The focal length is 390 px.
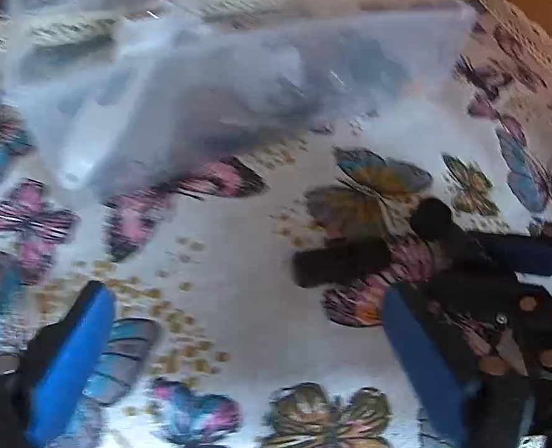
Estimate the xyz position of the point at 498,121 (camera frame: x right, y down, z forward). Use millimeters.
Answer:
(167, -72, 246)

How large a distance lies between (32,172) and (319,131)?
0.523 ft

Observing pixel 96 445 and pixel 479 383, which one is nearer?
pixel 479 383

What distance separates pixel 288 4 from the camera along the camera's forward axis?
30.7 centimetres

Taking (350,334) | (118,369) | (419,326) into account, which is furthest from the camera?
(350,334)

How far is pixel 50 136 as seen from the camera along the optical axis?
0.404 ft

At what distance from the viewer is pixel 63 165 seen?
13.9 centimetres

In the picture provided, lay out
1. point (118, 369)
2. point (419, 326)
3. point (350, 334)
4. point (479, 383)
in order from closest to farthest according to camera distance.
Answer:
point (479, 383) < point (419, 326) < point (118, 369) < point (350, 334)

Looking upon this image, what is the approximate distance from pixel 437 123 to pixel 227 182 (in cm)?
14.7

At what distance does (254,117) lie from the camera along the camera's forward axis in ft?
0.58

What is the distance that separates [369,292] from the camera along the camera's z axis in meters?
0.16

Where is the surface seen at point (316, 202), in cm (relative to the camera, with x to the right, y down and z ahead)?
(1.9, -1.0, 18.4)

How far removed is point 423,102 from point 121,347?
235 millimetres

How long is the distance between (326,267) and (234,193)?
0.06 meters

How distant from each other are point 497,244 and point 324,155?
3.99 inches

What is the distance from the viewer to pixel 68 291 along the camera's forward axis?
0.462 feet

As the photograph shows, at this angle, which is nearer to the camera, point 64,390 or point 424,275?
point 64,390

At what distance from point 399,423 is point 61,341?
0.398 feet

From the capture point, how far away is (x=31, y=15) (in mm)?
197

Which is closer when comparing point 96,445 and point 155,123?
point 96,445

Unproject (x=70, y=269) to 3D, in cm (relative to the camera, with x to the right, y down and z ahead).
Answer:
(-8.6, 2.1, 14.6)

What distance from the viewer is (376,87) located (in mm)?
210

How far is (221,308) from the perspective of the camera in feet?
0.49
